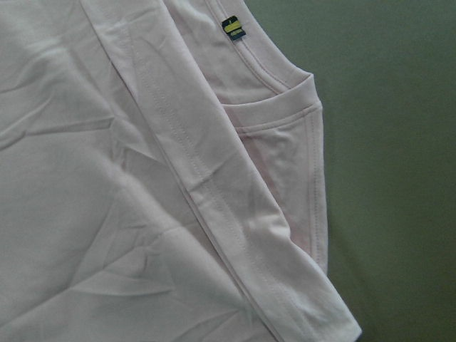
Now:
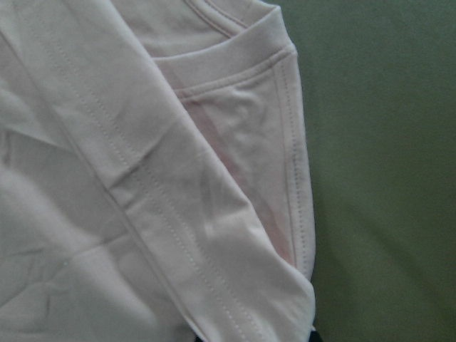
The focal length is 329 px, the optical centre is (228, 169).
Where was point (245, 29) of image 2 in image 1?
[287, 89]
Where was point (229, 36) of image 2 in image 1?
[275, 93]
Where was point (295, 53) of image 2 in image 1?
[321, 108]
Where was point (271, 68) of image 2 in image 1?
[303, 117]
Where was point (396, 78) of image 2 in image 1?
[392, 129]
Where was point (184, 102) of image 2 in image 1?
[242, 136]
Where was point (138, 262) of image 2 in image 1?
[205, 240]
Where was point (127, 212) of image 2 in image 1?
[199, 208]
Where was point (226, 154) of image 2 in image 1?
[268, 174]
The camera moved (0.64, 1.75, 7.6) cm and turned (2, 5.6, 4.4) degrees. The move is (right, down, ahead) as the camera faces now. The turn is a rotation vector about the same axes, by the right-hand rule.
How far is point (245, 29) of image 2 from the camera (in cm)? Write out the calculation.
In image 1: (287, 89)
Lens distortion: small
Without the rotation = (287, 89) rotated by (-2, -5.6, -4.4) degrees = (248, 99)
Disparity in y = 99 - 29 = 70 px
Pixels from centre = 99 - 169 = -70 px
Depth = (focal length * move down - pixels from centre * move ahead) / disparity = (329 * 1.75 - (-70) * 7.6) / 70 = (575.75 - (-532)) / 70 = 1107.75 / 70 = 15.8 cm
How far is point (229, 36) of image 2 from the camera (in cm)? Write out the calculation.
In image 1: (275, 93)
Lens distortion: small
Without the rotation = (275, 93) rotated by (-2, -5.6, -4.4) degrees = (237, 103)
Disparity in y = 103 - 36 = 67 px
Pixels from centre = 103 - 169 = -66 px
Depth = (focal length * move down - pixels from centre * move ahead) / disparity = (329 * 1.75 - (-66) * 7.6) / 67 = (575.75 - (-501.6)) / 67 = 1077.35 / 67 = 16.1 cm
